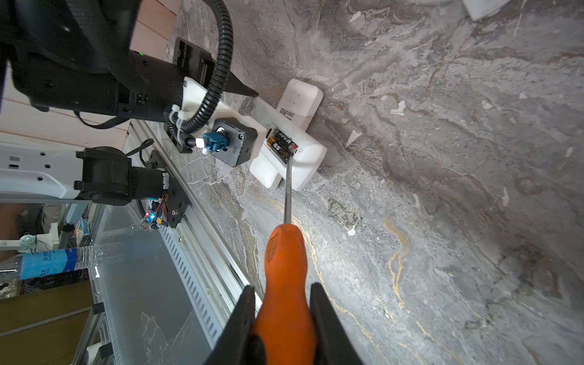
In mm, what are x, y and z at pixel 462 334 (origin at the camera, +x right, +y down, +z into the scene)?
(143, 113, 158)

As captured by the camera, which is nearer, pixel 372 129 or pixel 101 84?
pixel 101 84

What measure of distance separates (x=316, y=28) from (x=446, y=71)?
159mm

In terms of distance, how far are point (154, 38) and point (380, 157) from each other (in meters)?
0.664

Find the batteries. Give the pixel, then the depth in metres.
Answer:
(283, 144), 0.222 metres

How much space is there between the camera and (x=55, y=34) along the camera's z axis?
11.5 centimetres

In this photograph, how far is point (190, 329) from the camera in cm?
35.3

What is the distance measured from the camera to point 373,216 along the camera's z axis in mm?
202

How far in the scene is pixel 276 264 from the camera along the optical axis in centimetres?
9.0

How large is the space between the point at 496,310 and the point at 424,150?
122 mm

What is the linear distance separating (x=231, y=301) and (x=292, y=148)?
239mm

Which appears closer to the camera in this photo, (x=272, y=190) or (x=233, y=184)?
(x=272, y=190)

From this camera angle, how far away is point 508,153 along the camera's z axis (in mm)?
152

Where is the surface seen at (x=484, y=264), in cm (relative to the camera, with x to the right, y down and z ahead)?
(15.6, 6.0, 15.4)

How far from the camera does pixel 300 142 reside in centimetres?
20.9

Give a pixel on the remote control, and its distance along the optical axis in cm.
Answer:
(303, 158), 20.8 cm

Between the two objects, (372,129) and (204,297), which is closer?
(372,129)

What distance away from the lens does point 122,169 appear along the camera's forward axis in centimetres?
35.7

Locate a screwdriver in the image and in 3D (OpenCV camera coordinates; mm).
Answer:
[286,252], at (3, 32, 93)

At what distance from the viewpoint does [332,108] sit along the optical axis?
0.237 m
